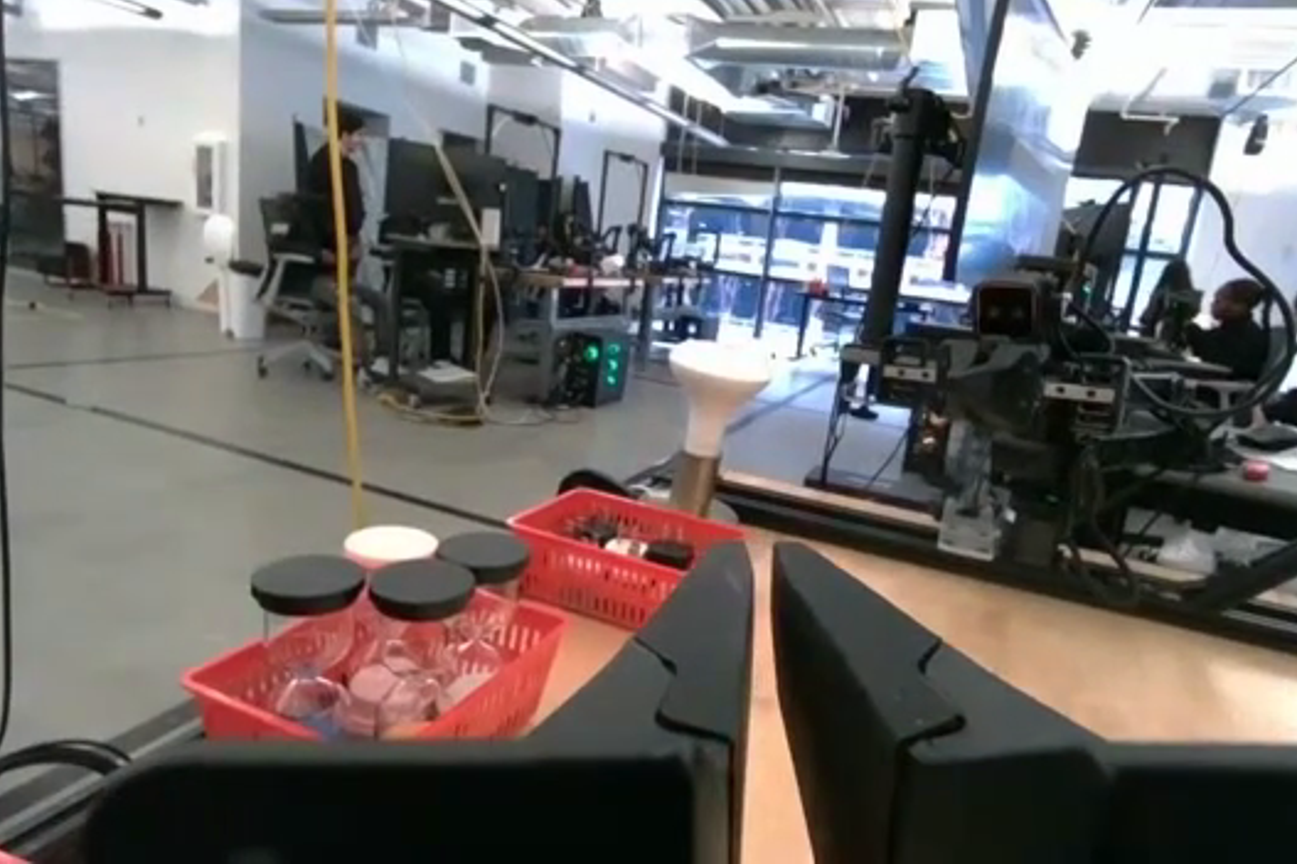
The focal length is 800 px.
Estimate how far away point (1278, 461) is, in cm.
106.9
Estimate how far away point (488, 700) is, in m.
0.373
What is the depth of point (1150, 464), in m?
1.001
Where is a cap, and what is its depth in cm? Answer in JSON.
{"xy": [488, 552], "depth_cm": 40.6}
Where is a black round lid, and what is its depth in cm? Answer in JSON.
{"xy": [301, 584], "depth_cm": 33.8}
